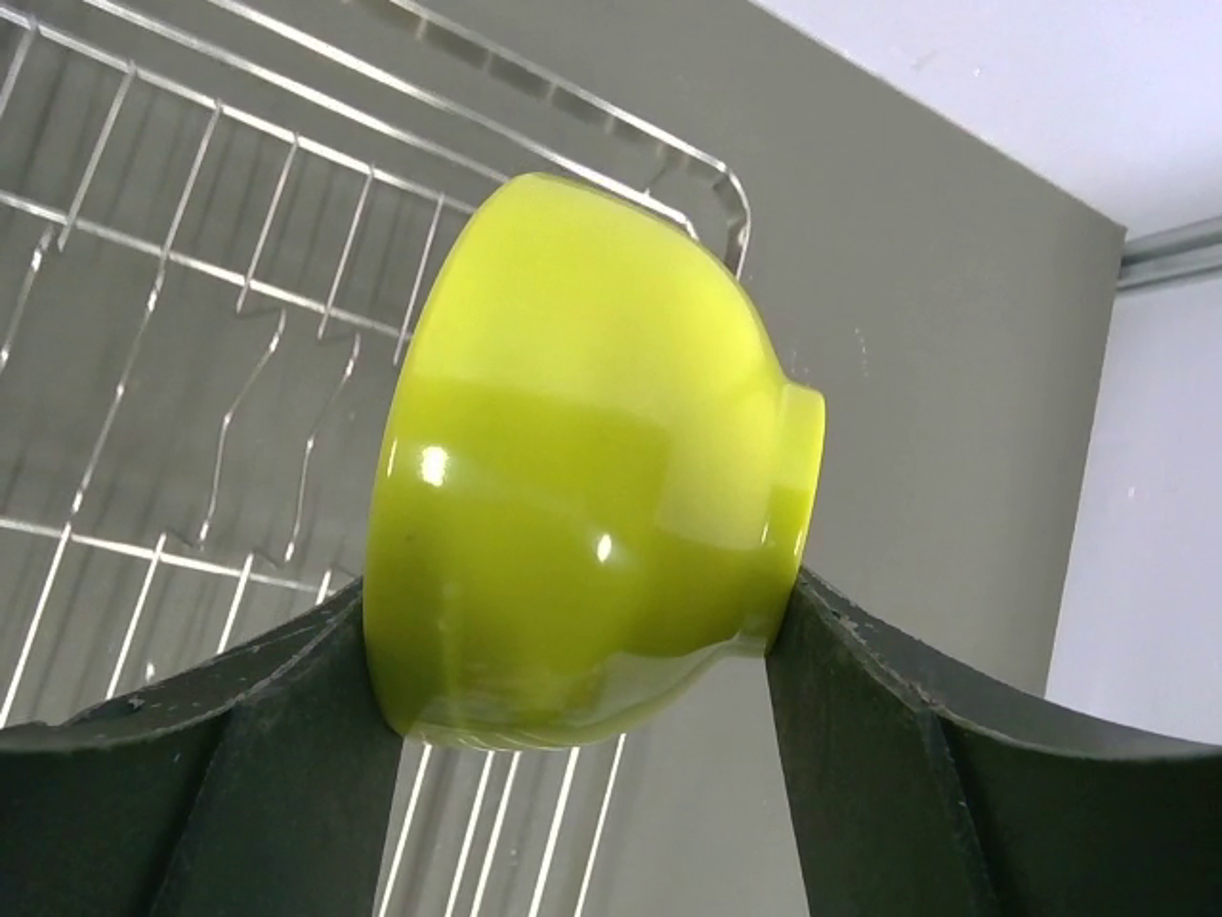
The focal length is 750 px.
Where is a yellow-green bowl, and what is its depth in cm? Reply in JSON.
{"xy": [604, 447], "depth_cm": 10.2}
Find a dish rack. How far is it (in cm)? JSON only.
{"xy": [239, 191], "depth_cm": 30.8}
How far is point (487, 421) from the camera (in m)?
0.10
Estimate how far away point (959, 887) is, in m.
0.07
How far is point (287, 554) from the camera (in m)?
0.31
